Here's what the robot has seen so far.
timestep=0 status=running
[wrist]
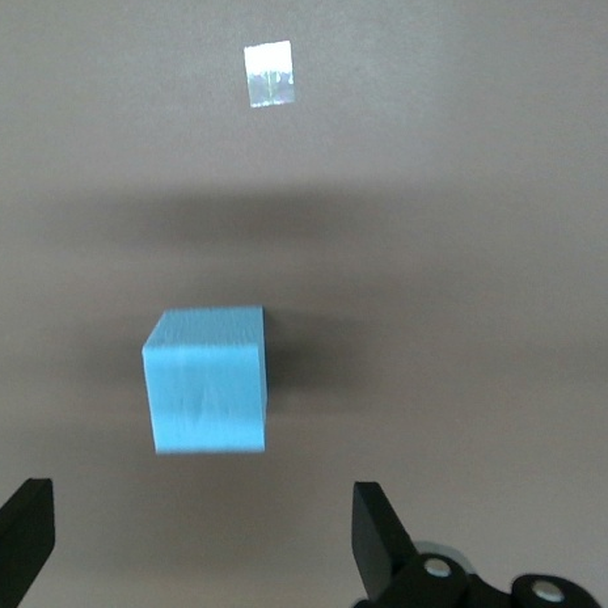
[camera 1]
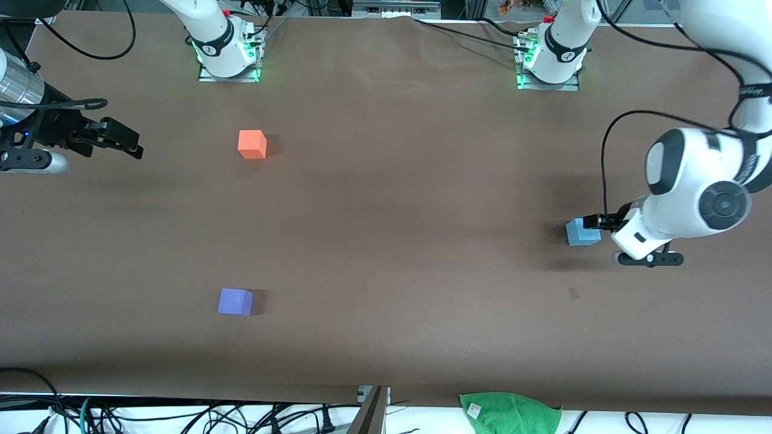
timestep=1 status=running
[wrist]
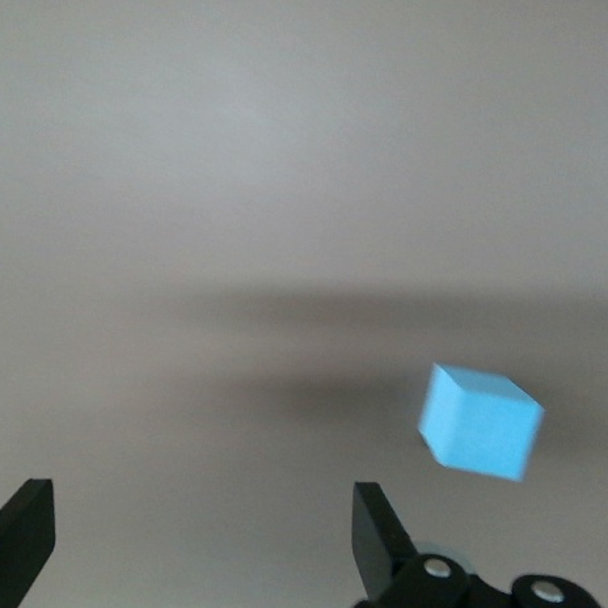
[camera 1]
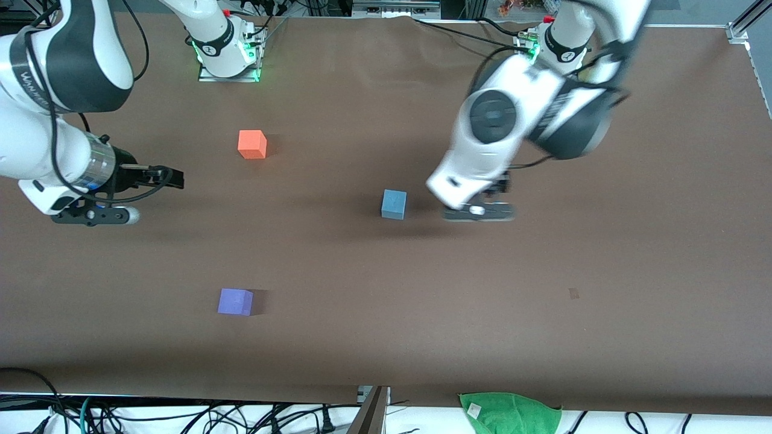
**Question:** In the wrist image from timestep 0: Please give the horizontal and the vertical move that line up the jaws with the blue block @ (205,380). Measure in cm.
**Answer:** left 0.7 cm, up 1.1 cm

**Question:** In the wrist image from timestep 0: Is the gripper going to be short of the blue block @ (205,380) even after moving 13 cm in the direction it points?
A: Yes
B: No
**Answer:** B: No

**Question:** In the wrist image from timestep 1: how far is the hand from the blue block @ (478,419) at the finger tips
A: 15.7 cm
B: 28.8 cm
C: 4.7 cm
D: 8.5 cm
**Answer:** B: 28.8 cm

